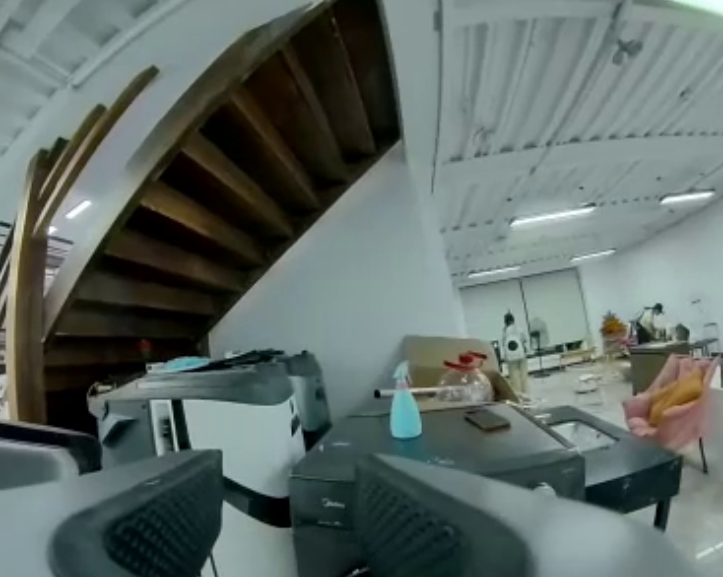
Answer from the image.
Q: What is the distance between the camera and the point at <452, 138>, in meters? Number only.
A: 2.496
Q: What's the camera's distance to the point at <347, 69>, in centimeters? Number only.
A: 133.0
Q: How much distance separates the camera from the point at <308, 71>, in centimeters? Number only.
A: 129.9
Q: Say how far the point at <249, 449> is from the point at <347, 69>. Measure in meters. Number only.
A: 1.710
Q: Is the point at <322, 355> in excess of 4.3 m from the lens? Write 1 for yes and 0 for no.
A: 0
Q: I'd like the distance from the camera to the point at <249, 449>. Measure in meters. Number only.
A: 0.731
